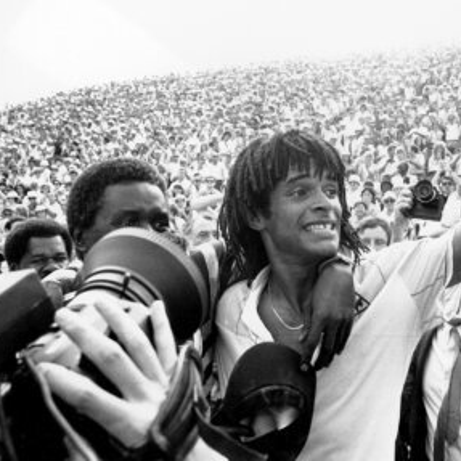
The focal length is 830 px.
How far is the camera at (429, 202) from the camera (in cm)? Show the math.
Edges: (426, 179), (426, 220)
Real size ≈ 14.7 cm
Size in the image = 220 - 179 = 41 px
Depth = focal length · real size / size in the image = 830 · 14.7 / 41 = 297.6 cm
